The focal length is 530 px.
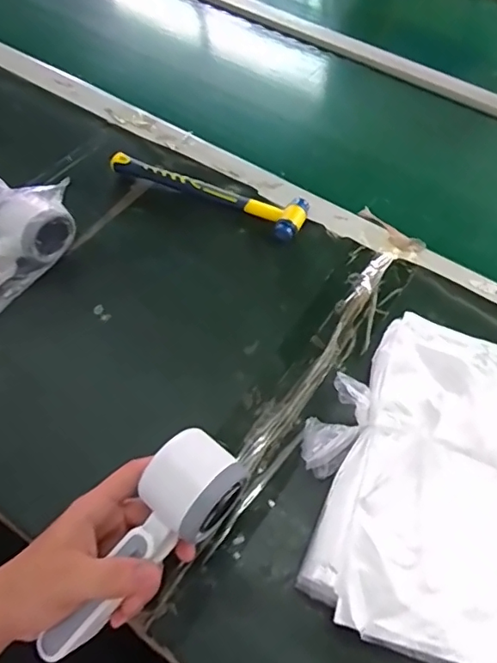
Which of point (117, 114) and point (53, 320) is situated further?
point (117, 114)

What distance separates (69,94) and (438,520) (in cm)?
72.9

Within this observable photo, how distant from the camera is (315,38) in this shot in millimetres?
833

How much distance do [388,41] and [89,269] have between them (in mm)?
1428

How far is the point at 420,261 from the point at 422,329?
0.138 m

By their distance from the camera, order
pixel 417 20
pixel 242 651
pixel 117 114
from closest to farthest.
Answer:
1. pixel 242 651
2. pixel 117 114
3. pixel 417 20

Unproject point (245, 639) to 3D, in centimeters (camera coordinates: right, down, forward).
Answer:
(0.3, 22.0, 42.2)

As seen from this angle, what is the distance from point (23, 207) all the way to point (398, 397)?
1.330 feet

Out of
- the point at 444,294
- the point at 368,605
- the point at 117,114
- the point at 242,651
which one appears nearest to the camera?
the point at 368,605

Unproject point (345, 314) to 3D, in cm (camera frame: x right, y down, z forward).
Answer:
(10.3, -1.9, 54.4)

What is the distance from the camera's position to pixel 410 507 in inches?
15.52

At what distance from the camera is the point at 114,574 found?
1.210ft

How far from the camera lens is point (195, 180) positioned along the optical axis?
634mm

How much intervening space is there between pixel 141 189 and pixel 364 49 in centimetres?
46.0

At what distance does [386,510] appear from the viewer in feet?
1.295

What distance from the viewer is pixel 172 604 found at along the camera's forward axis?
0.435 meters

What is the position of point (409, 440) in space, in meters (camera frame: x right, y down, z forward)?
(0.127, 0.083, 0.410)

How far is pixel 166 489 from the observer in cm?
39.1

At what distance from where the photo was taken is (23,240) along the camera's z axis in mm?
556

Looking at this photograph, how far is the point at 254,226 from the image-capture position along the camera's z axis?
23.83 inches

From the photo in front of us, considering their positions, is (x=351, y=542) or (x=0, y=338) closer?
(x=351, y=542)

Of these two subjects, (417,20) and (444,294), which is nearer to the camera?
(444,294)

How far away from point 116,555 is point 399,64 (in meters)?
0.792
